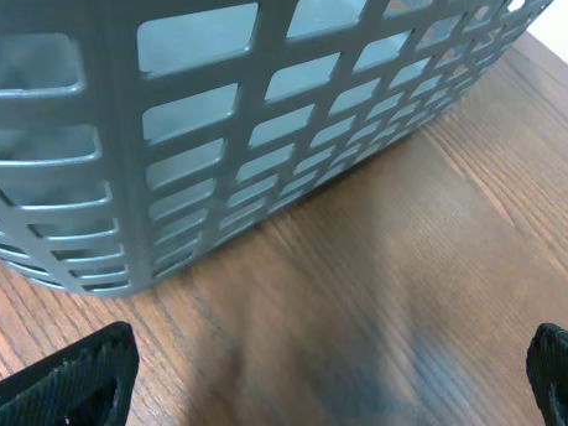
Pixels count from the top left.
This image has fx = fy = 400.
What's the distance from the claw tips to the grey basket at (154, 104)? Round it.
Close to 0.07 m.
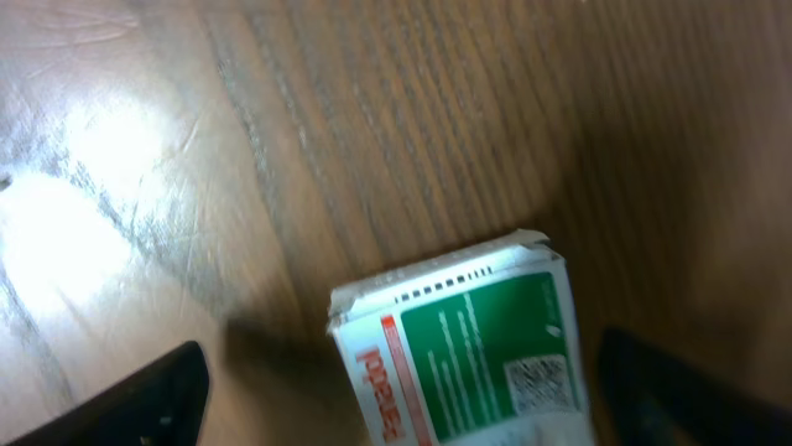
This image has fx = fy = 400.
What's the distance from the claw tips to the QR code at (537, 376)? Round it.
Close to 0.03 m.
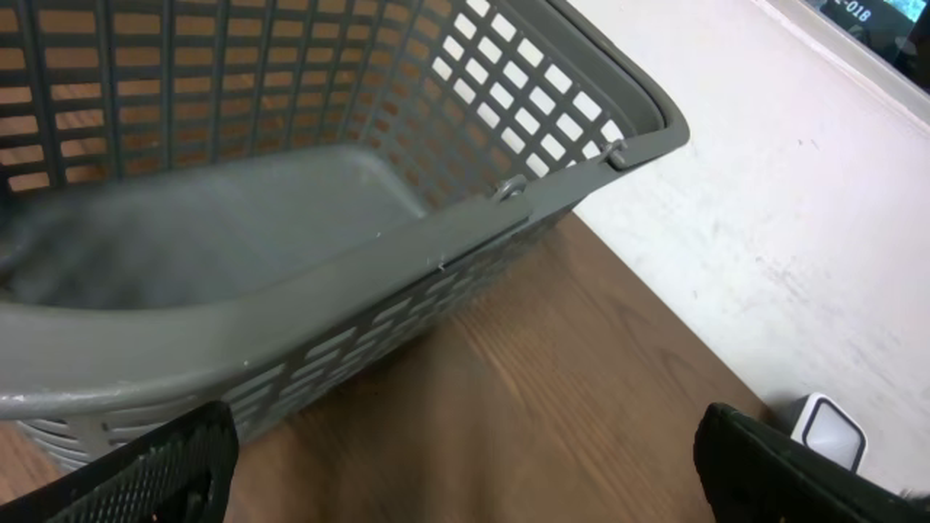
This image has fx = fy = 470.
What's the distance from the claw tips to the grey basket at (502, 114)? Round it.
Close to 0.37 m.
